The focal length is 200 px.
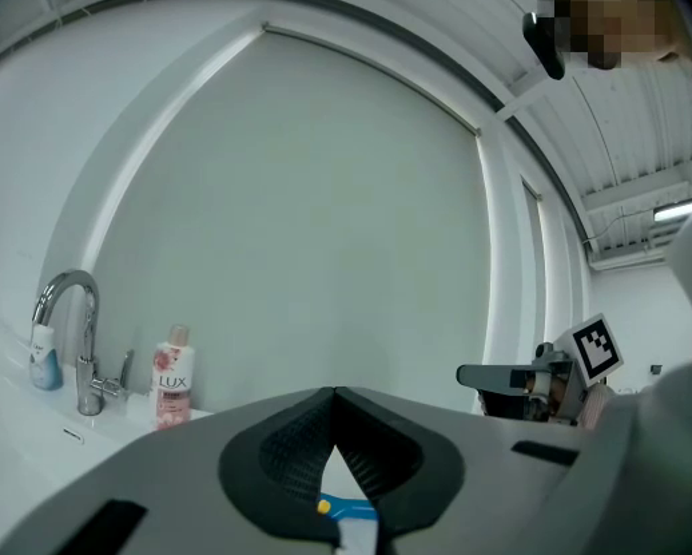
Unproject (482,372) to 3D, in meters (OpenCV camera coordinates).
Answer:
(0.155, 0.103, 0.190)

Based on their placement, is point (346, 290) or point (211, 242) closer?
point (211, 242)

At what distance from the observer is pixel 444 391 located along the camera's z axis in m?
0.710

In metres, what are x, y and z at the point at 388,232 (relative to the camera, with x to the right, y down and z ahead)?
(0.148, -0.160, 0.701)

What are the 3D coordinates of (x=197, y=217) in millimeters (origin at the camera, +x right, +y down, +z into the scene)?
(-401, -171, 461)

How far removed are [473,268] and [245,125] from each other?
1.116 meters

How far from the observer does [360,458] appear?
0.074m

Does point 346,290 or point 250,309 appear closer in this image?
point 250,309

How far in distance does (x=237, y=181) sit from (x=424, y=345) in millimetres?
826

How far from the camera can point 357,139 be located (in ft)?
2.387

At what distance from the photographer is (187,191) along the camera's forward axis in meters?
0.458

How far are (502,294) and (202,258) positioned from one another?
4.153 ft

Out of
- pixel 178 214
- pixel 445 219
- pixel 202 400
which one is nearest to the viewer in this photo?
pixel 202 400

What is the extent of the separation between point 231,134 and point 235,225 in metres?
0.340

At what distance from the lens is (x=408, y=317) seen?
680mm

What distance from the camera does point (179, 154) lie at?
45.9 centimetres

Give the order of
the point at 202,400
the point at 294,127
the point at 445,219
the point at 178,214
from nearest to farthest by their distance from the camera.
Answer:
the point at 202,400, the point at 178,214, the point at 294,127, the point at 445,219

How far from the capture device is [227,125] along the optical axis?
20.96 inches

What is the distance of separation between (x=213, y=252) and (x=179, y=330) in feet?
0.910

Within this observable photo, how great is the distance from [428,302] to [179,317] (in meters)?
0.794

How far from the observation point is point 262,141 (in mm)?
571

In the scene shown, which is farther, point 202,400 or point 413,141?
point 413,141

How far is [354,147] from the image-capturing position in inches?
28.07
